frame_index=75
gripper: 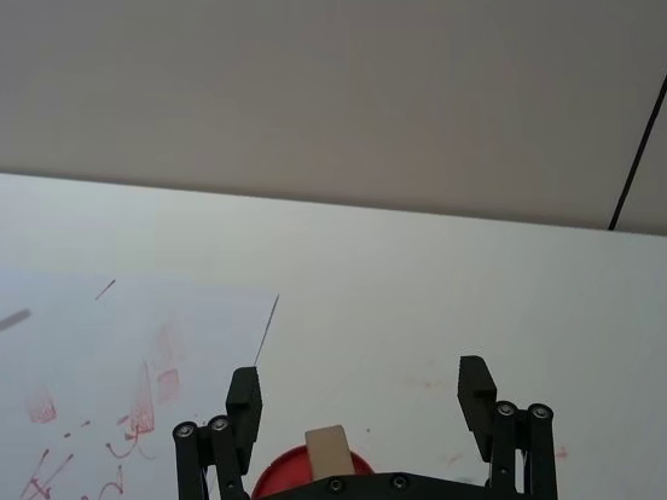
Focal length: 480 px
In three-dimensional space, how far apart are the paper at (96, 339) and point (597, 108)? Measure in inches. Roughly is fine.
15 inches.

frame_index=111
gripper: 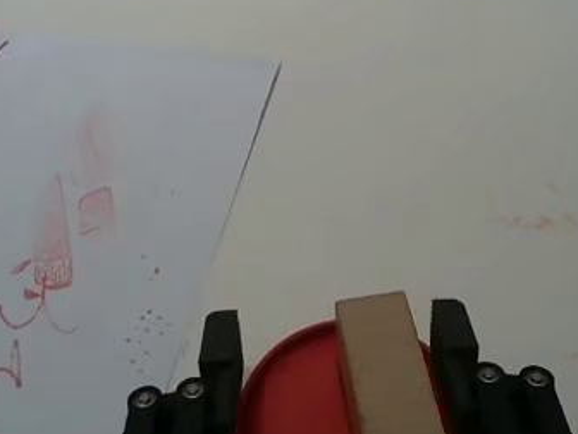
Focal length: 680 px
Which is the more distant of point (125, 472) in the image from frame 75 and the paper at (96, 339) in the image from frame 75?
The paper at (96, 339) in the image from frame 75.

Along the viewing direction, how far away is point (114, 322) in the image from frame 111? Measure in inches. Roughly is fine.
9 inches.

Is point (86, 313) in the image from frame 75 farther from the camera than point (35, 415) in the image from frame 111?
Yes.

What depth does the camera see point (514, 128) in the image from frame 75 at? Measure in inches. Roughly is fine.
14 inches.

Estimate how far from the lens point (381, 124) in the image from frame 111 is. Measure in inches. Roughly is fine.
10 inches.

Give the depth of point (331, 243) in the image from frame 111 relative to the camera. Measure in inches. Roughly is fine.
9 inches.

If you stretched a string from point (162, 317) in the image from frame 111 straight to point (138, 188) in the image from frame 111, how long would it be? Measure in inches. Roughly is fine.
2 inches.

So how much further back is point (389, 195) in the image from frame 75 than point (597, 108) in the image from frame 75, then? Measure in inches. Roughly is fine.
3 inches.

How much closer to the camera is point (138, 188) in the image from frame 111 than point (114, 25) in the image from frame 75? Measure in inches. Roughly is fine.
5 inches.

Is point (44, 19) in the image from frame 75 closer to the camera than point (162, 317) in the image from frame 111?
No.

